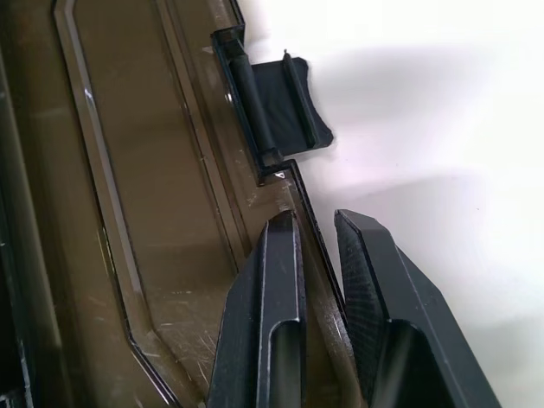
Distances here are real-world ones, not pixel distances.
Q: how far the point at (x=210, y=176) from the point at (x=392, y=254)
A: 5.8 centimetres
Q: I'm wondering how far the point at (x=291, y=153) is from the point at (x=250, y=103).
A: 2.0 centimetres
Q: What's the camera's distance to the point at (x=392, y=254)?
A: 7.1 centimetres
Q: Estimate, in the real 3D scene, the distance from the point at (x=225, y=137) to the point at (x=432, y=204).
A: 7.1 centimetres
